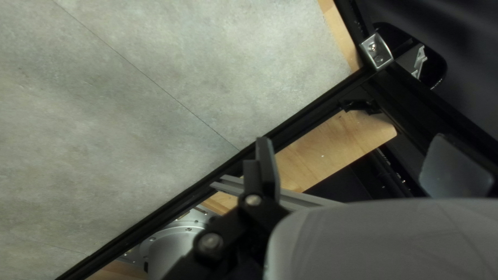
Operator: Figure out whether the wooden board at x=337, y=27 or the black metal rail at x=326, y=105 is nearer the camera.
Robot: The wooden board.
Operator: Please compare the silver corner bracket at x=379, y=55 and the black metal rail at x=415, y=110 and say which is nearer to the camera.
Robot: The black metal rail.
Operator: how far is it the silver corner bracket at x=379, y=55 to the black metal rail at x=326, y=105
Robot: 70 millimeters.
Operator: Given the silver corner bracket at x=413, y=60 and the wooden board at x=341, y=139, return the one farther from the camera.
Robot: The wooden board.
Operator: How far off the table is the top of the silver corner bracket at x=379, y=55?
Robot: 17 millimeters.
